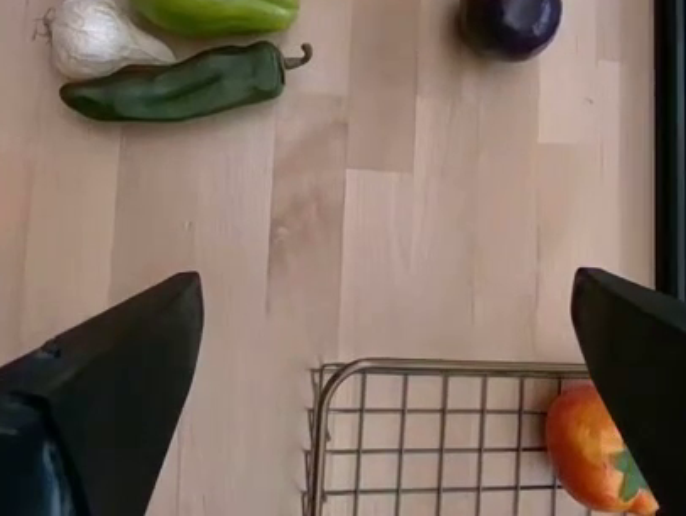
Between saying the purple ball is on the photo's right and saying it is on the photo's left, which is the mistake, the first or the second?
The second

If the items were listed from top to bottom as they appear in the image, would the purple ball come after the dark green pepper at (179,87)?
No

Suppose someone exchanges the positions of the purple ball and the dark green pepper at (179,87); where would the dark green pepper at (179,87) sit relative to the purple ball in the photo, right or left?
Right

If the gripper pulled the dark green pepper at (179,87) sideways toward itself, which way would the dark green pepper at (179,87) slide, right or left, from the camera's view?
Right

